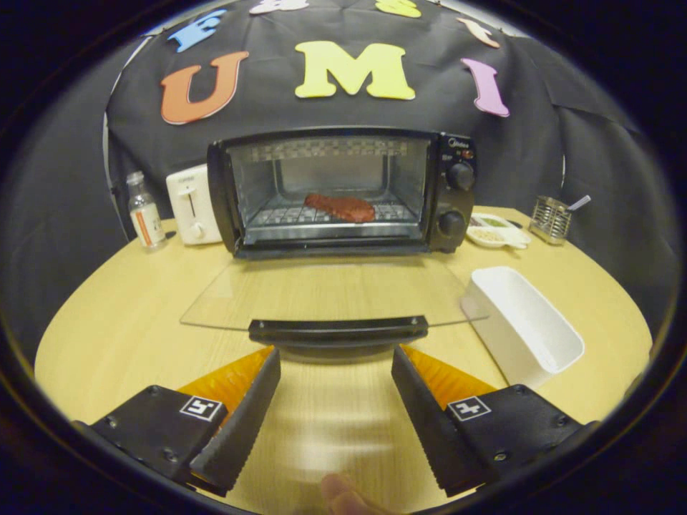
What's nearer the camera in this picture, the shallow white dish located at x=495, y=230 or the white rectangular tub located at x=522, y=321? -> the white rectangular tub
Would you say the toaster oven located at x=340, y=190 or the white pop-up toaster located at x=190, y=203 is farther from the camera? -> the toaster oven
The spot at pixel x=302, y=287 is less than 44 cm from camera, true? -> yes
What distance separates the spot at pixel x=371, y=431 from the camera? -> 11.0 cm
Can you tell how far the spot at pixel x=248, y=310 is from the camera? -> 22.6 cm
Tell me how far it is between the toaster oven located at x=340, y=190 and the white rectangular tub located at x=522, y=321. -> 42.5 cm
